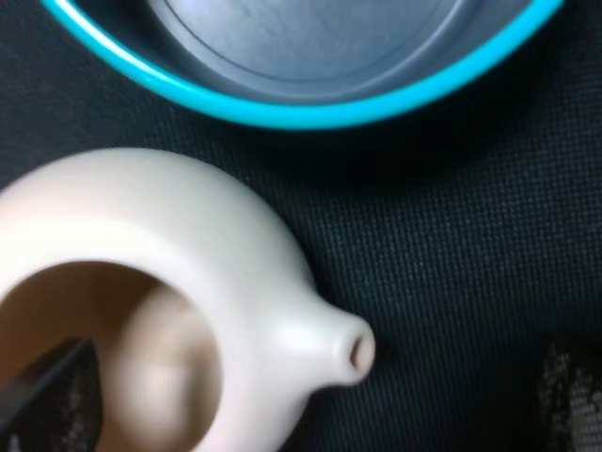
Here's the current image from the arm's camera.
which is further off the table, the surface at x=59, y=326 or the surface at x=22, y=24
the surface at x=59, y=326
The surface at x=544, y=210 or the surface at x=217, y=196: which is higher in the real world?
the surface at x=217, y=196
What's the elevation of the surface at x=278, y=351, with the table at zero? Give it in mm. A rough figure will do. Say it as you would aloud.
fifty-five millimetres
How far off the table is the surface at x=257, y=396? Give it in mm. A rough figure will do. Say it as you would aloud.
fifty-six millimetres
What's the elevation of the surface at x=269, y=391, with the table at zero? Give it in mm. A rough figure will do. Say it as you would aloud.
fifty-five millimetres
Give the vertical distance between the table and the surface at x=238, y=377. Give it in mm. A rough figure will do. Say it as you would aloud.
fifty-six millimetres
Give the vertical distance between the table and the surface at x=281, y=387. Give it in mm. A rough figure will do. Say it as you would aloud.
fifty-five millimetres
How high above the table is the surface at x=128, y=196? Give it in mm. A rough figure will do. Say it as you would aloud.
forty-eight millimetres
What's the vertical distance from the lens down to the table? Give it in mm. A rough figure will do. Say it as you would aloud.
one hundred sixty-nine millimetres
